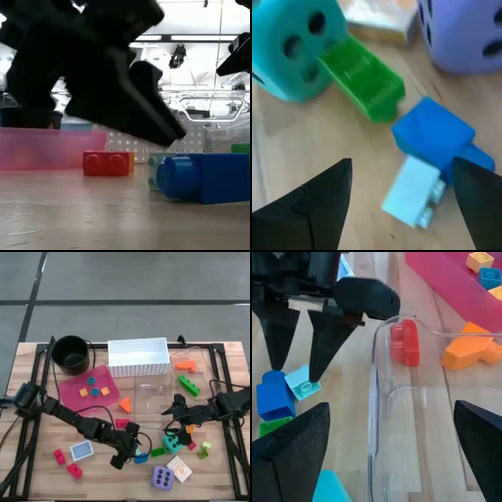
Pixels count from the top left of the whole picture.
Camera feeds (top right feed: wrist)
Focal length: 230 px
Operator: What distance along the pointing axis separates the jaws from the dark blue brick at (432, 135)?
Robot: Along the tool axis, the dark blue brick at (432, 135) sits beyond the tool tip by 0.020 m.
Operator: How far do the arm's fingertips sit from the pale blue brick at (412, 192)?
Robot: The pale blue brick at (412, 192) sits 0.015 m from the gripper's fingertips.
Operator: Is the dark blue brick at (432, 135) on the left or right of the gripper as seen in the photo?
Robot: Compared with the jaws, the dark blue brick at (432, 135) is off to the right.
